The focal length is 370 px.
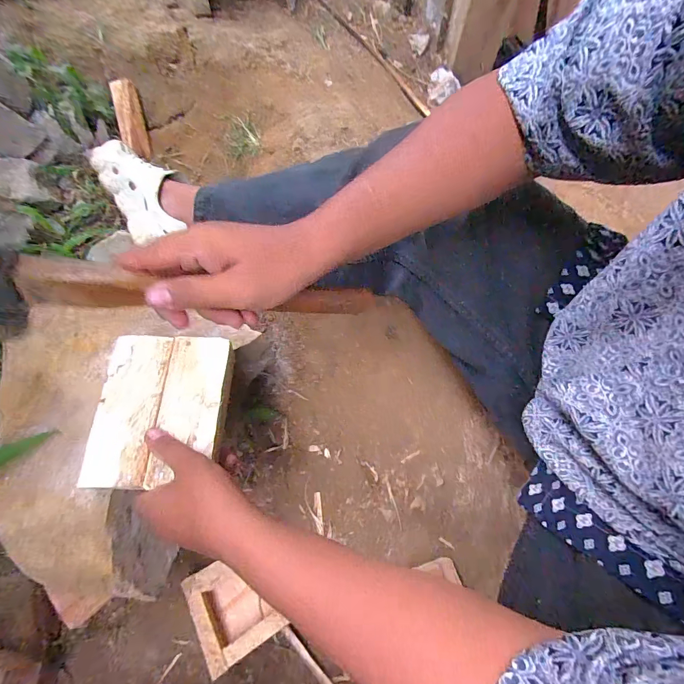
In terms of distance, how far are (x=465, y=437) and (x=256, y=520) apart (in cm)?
42.7

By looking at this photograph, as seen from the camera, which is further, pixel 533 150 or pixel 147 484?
pixel 147 484

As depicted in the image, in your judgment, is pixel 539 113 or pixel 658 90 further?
pixel 539 113

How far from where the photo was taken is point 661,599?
243 mm

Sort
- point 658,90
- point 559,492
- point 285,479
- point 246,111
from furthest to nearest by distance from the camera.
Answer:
point 246,111, point 285,479, point 559,492, point 658,90

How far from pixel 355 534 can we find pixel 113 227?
66.8cm

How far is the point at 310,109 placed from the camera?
669 mm

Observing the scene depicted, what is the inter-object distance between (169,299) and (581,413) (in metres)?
0.319

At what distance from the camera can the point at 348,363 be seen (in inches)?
24.45

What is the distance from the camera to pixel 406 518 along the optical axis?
0.542 m

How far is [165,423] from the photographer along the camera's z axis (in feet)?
1.220

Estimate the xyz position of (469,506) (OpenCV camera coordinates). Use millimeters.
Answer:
(193, 248, 556)

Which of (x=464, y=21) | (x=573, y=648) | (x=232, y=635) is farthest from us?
(x=464, y=21)

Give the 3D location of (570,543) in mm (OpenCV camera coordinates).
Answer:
(181, 159, 292)

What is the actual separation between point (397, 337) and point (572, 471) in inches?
14.12

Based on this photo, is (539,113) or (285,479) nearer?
(539,113)

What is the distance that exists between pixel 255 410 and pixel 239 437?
46mm

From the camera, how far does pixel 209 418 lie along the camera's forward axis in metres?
0.370

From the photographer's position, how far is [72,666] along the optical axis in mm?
444

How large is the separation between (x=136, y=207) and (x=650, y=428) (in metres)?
0.680

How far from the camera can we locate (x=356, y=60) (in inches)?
32.78

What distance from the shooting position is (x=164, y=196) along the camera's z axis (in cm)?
59.0

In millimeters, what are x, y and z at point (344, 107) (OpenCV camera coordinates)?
(5, -465, 730)
